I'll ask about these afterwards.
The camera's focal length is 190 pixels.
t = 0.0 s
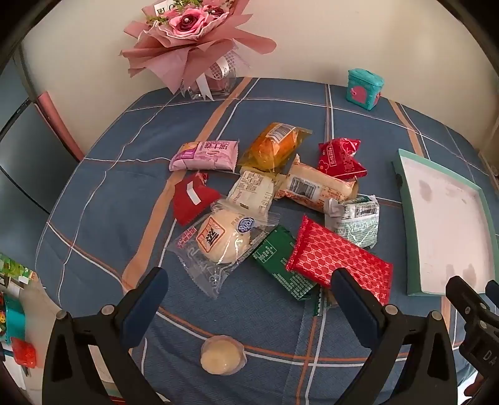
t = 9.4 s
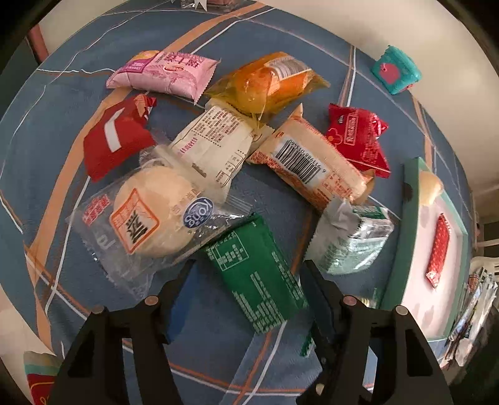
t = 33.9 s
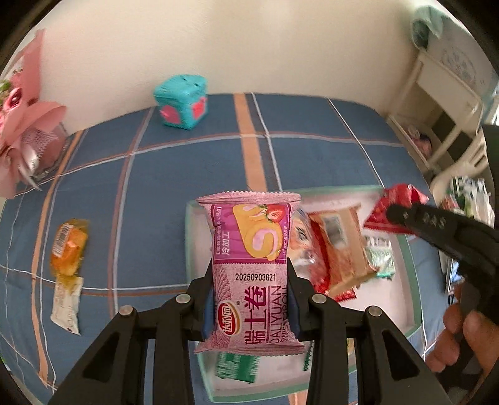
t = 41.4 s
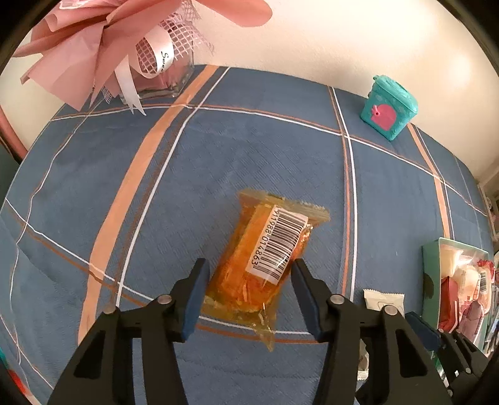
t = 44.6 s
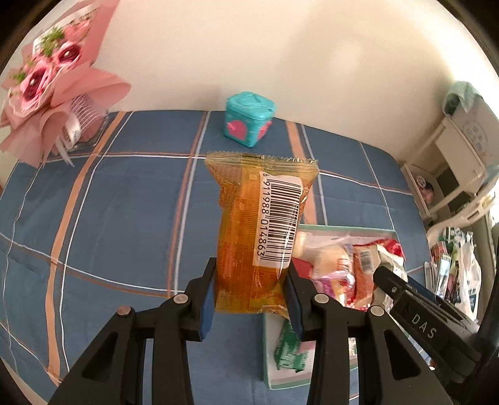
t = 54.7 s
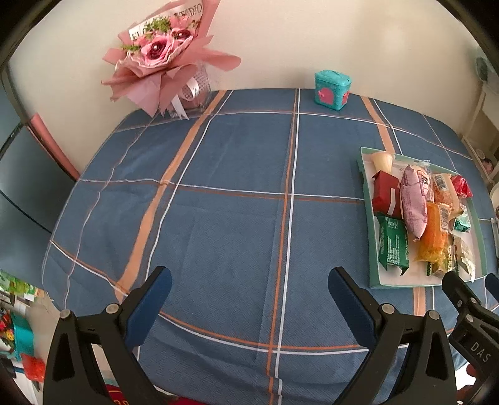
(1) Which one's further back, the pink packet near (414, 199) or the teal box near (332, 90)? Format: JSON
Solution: {"value": "teal box"}
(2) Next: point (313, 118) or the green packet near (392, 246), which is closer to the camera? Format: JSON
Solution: {"value": "green packet near (392, 246)"}
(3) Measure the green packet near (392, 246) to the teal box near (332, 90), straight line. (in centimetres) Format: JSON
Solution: {"value_cm": 36.4}
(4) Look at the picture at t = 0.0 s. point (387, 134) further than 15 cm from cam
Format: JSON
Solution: {"value": true}
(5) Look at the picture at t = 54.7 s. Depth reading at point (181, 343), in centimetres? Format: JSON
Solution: {"value_cm": 19.4}
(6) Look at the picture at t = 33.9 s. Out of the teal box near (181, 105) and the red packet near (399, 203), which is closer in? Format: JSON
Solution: {"value": "red packet"}
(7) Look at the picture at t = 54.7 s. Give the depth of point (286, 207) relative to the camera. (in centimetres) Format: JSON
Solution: {"value_cm": 27.5}
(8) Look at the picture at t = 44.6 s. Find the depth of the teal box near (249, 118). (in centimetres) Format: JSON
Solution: {"value_cm": 30.6}
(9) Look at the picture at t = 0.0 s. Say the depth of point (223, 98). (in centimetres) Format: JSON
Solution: {"value_cm": 40.5}
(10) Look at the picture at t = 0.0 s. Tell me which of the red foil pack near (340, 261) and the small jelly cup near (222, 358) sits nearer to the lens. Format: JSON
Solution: {"value": "small jelly cup"}
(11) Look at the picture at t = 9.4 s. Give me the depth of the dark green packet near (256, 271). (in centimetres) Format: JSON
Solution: {"value_cm": 11.1}
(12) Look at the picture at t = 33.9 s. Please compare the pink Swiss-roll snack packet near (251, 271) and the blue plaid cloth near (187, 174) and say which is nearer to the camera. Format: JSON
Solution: {"value": "pink Swiss-roll snack packet"}
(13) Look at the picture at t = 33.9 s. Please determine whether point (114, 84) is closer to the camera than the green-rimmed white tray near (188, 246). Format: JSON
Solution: {"value": false}
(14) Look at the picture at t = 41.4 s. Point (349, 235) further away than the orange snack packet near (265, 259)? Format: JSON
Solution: {"value": true}
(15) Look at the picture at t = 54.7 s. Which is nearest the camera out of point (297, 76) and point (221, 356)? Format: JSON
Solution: {"value": "point (221, 356)"}
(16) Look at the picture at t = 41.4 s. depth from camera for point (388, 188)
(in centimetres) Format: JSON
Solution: {"value_cm": 19.0}
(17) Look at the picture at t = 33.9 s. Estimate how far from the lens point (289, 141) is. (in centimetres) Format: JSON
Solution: {"value_cm": 31.4}
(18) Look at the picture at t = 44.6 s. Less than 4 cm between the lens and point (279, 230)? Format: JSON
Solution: {"value": false}
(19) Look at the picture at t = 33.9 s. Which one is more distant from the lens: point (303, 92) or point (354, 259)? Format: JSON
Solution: {"value": "point (303, 92)"}
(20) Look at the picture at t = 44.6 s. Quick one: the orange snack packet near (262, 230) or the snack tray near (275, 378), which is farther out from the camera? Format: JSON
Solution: {"value": "snack tray"}
